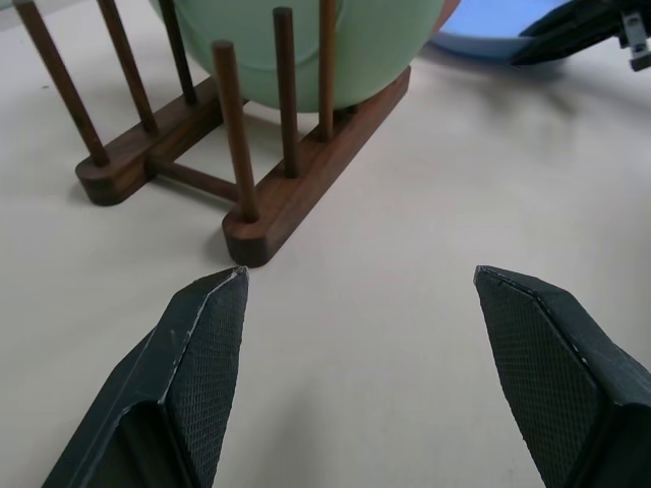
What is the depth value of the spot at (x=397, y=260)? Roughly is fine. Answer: 19 centimeters
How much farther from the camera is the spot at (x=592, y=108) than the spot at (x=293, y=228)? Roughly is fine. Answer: 10 centimeters
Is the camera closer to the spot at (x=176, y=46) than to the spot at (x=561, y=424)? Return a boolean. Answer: False
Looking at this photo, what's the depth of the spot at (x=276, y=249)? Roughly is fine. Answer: 19 centimeters
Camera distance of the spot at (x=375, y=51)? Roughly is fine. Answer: 20 centimeters
